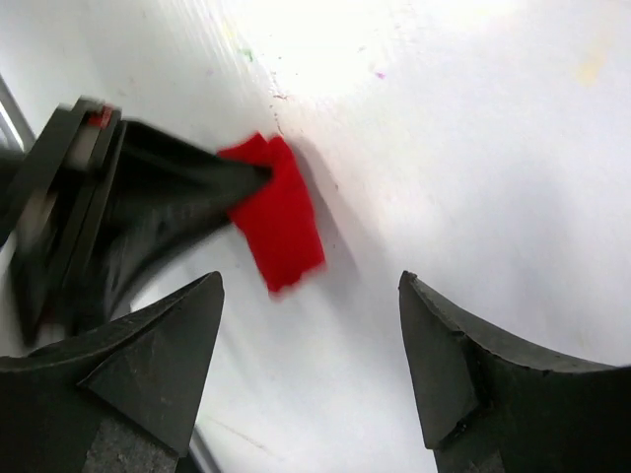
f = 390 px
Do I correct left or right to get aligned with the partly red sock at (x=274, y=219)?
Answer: Going by the photo, left.
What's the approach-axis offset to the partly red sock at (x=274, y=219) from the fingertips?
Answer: Estimated 6.5 centimeters.
